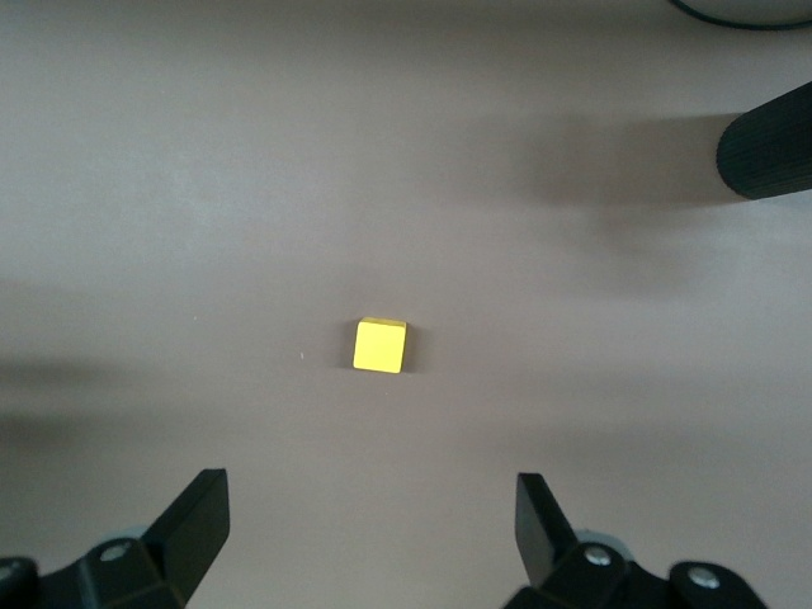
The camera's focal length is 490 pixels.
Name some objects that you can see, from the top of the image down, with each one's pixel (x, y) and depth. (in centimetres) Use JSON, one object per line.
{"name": "black cylinder", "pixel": [766, 151], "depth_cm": 45.2}
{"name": "yellow cube", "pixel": [379, 347], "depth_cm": 51.6}

